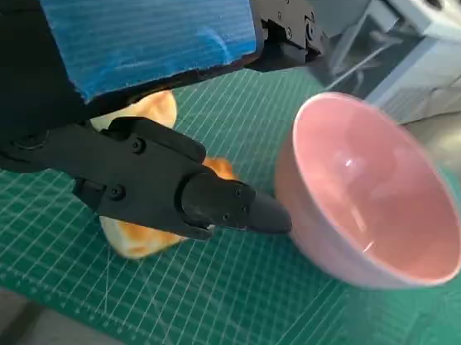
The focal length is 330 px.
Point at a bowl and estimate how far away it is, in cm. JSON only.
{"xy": [367, 199], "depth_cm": 37.8}
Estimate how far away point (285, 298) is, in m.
0.281
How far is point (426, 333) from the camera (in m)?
0.336
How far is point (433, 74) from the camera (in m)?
1.193
